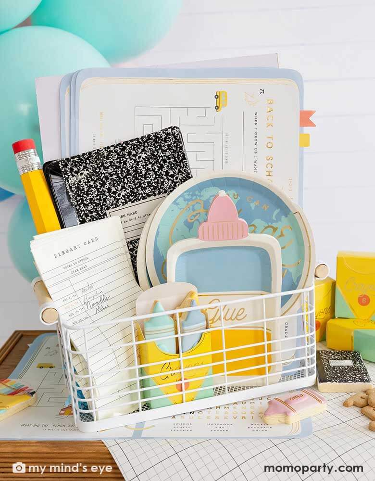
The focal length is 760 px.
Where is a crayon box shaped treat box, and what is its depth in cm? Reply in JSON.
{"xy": [171, 373], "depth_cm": 87.6}
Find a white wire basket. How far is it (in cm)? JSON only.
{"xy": [191, 372], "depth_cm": 89.4}
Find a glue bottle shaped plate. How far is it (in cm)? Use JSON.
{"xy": [234, 280], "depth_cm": 93.7}
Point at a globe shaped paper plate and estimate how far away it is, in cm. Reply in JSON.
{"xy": [249, 208], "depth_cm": 96.1}
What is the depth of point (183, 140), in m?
1.020
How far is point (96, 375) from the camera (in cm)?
85.1
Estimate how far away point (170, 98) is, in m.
1.018
